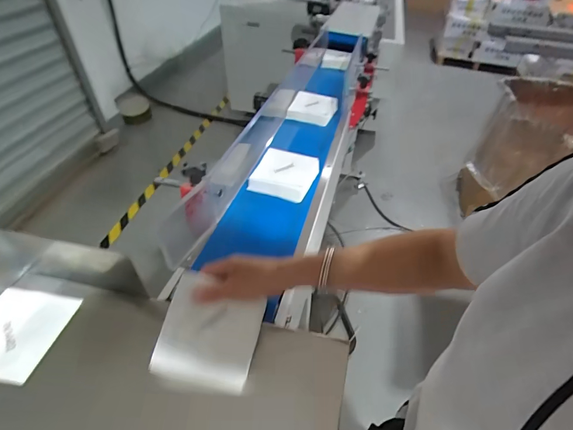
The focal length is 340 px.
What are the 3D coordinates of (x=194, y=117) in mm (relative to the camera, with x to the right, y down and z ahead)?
(-692, -753, 2681)

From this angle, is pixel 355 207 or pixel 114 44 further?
pixel 114 44

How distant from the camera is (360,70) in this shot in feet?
4.075

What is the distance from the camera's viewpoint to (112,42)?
2.428 metres

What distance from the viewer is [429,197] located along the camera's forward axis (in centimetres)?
207.5

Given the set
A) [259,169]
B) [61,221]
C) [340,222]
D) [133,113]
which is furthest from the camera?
[133,113]

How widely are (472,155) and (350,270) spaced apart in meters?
1.635

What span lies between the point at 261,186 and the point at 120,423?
470 mm

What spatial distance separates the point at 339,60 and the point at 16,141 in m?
1.693

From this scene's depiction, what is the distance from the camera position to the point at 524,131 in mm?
1390

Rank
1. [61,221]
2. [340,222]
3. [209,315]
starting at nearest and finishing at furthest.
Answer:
[209,315] → [340,222] → [61,221]

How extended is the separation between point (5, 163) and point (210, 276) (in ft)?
6.327

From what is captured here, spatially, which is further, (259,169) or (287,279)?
(259,169)

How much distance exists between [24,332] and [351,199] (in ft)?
5.475

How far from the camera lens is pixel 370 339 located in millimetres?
1389

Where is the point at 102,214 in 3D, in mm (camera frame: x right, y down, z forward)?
(-1088, -2, 2157)

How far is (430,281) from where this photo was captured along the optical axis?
16.68 inches

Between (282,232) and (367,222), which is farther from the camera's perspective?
(367,222)

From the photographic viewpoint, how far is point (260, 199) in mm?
714

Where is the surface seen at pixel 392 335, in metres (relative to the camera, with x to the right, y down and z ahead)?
(0.454, 0.510, 1.388)

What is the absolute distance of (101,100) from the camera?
2301 millimetres

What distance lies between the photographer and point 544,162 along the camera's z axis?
142.6cm

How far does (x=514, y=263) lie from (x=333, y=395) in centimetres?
33.7
